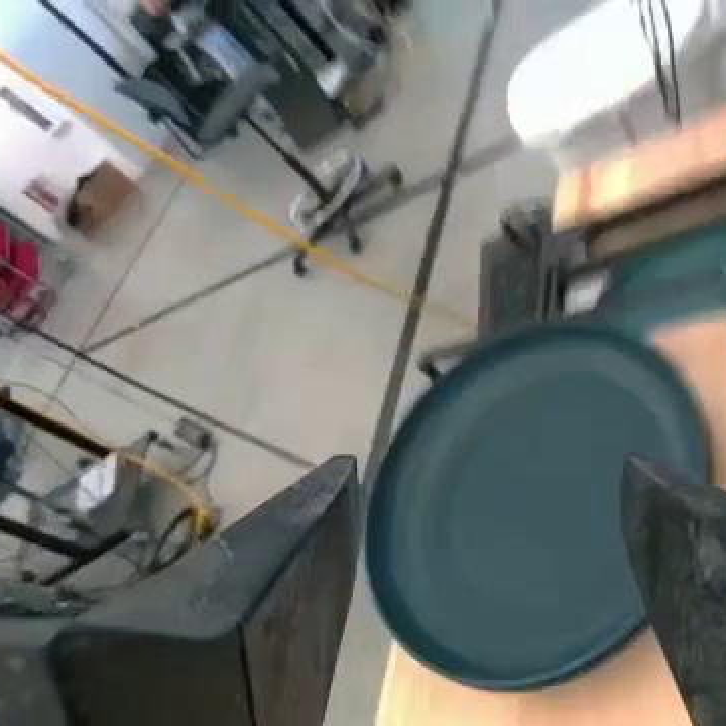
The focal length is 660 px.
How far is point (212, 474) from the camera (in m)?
2.46
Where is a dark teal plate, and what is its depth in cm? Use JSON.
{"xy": [503, 585], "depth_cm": 30.1}
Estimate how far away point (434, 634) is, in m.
0.30
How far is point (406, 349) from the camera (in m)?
2.09
